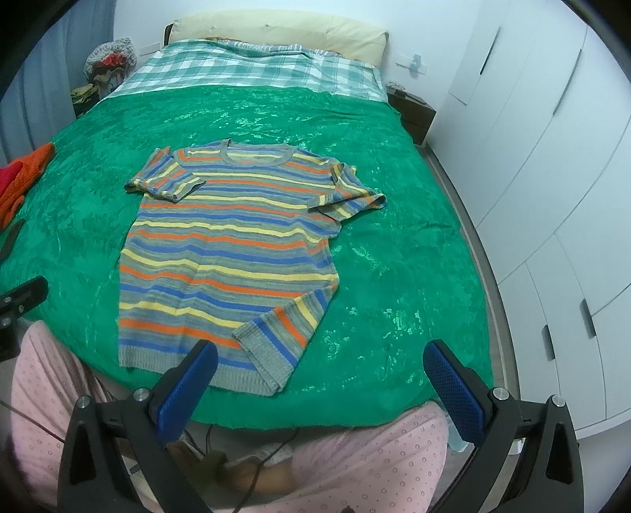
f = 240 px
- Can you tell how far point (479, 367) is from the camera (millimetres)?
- I'd say 271mm.
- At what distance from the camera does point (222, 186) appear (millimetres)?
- Approximately 345mm.
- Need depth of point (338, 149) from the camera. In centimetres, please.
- Close to 45.3cm.
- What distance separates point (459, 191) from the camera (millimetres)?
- The camera is 1338mm from point (459, 191).
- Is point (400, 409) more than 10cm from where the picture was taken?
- Yes.
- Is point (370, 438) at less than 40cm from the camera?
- Yes.
